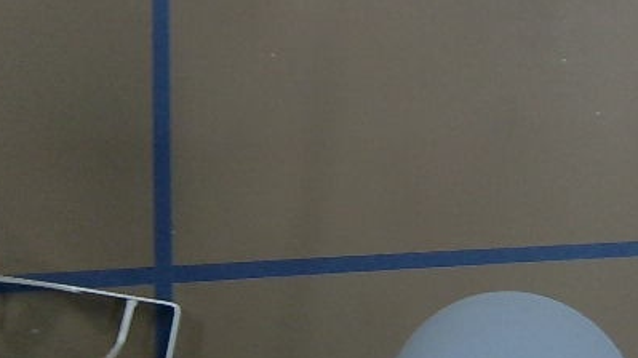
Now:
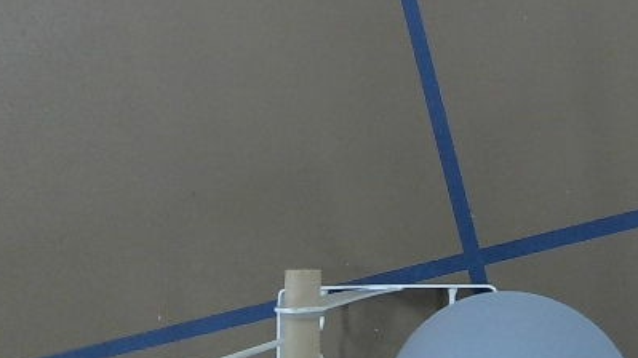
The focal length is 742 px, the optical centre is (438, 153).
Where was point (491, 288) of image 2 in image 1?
[174, 306]
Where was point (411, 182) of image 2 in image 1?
[116, 185]
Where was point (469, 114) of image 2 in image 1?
[195, 131]
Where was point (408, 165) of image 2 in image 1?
[117, 167]
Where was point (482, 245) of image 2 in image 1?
[175, 262]
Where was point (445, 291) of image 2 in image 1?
[123, 302]
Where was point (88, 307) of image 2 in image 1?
out of view
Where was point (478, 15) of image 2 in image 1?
[229, 39]
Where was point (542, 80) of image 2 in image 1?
[275, 117]
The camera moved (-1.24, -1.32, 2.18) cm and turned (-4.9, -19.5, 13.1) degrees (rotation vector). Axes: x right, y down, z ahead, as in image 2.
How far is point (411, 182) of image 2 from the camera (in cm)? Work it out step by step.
Match in image 1: (116, 185)
Lens distortion: small
Corrected for the turn = (116, 185) rotated by (4.9, 19.5, -13.1) degrees = (392, 160)
Disparity in y = 160 - 182 = -22 px
Pixels from centre = 160 - 153 = 7 px
Depth = (focal length · move down - pixels from centre · move ahead) / disparity = (742 · (-1.32) - 7 · 2.18) / (-22) = (-979.44 - 15.26) / (-22) = -994.7 / (-22) = 45.2 cm
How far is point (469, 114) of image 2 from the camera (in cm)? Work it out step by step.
Match in image 1: (195, 131)
Lens distortion: small
Corrected for the turn = (195, 131) rotated by (4.9, 19.5, -13.1) degrees = (448, 95)
Disparity in x = 448 - 469 = -21 px
Pixels from centre = 448 - 438 = 10 px
Depth = (focal length · move right - pixels from centre · move ahead) / disparity = (742 · (-1.24) - 10 · 2.18) / (-21) = (-920.08 - 21.8) / (-21) = -941.88 / (-21) = 44.9 cm
